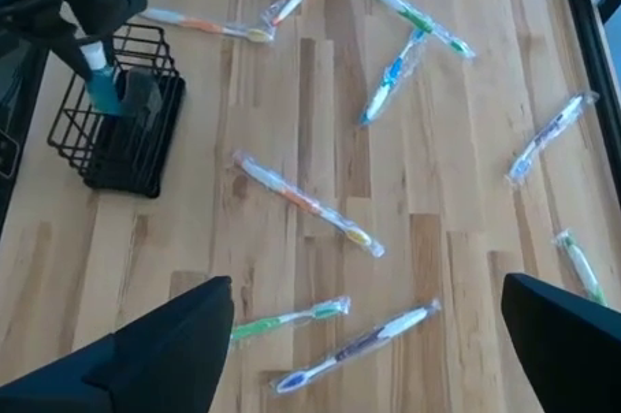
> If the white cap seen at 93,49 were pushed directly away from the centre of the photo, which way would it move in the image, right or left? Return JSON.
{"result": "left"}
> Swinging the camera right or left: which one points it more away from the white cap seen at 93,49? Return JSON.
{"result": "right"}
